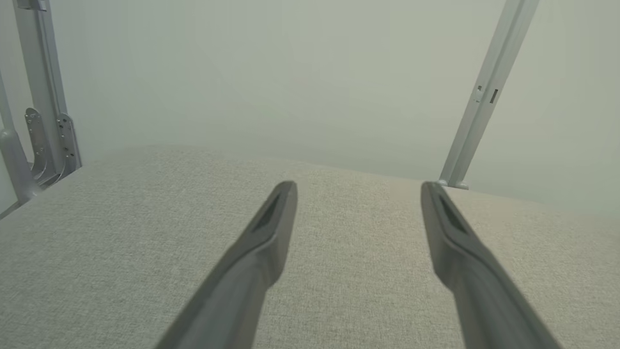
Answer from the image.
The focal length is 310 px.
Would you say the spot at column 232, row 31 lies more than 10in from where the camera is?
Yes

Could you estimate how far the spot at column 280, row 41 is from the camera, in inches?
Approximately 27.6in

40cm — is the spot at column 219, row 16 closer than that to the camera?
No

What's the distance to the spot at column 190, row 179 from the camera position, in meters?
Approximately 0.418m

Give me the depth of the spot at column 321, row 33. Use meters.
Approximately 0.684m

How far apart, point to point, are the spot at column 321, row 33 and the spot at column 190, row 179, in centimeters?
Approximately 45.0cm

